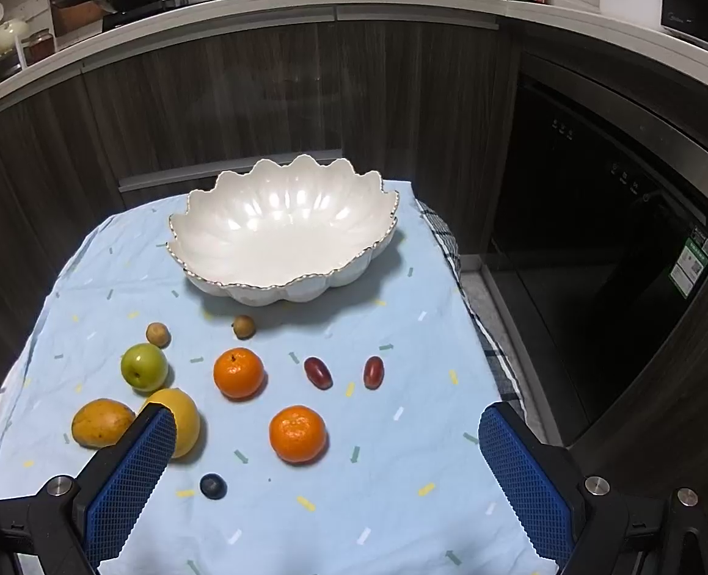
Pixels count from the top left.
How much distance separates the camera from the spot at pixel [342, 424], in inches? around 12 in
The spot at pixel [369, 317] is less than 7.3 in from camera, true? nope
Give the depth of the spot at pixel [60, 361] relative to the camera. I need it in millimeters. around 341 mm
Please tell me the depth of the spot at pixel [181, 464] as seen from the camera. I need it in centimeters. around 27 cm
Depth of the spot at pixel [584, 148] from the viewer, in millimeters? around 533 mm
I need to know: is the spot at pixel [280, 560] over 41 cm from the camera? nope
